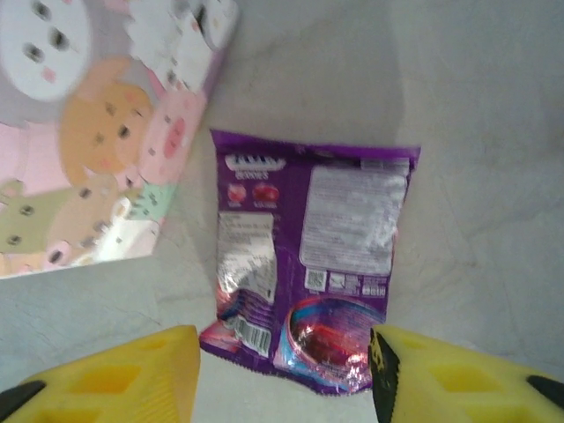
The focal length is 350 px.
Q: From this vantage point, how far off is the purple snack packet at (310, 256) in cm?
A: About 21 centimetres
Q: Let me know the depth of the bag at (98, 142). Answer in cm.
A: About 18 centimetres
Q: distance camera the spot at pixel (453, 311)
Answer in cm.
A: About 21 centimetres
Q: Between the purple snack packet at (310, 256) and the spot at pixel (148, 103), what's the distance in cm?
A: About 13 centimetres
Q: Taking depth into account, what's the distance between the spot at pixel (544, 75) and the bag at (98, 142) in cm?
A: About 25 centimetres
